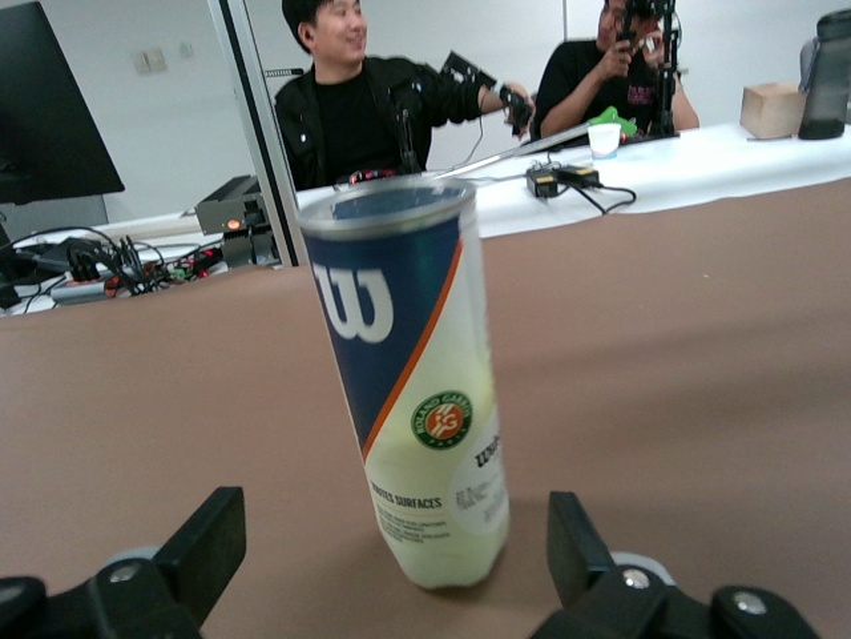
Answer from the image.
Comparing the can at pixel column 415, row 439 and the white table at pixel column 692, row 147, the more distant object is the white table.
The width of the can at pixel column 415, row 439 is 0.067 meters.
